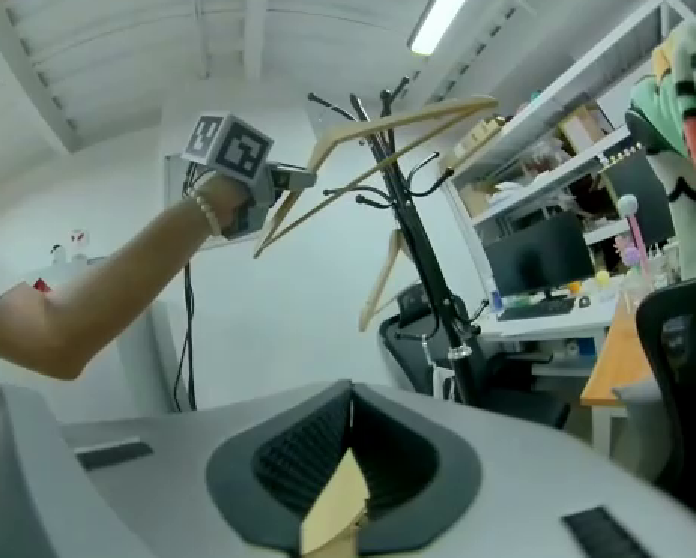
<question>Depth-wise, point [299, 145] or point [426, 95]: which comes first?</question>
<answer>Point [299, 145].</answer>
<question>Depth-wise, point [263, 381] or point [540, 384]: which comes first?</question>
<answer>Point [263, 381].</answer>
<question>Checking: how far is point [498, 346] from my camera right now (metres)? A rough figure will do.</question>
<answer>1.6 meters.</answer>
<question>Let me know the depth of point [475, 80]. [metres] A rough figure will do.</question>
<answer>1.6 meters.</answer>
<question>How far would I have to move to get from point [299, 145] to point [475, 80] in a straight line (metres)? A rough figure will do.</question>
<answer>1.9 meters.</answer>
